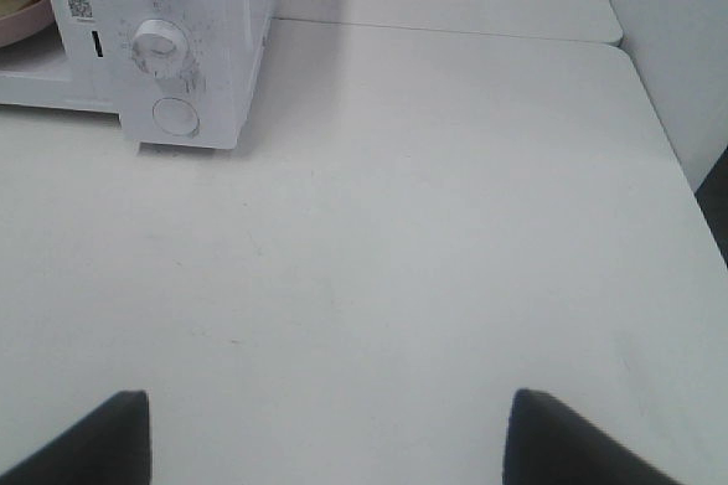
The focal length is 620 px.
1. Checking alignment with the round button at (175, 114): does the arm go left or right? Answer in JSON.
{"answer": "left"}
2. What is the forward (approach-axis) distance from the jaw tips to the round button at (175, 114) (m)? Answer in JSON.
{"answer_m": 0.406}
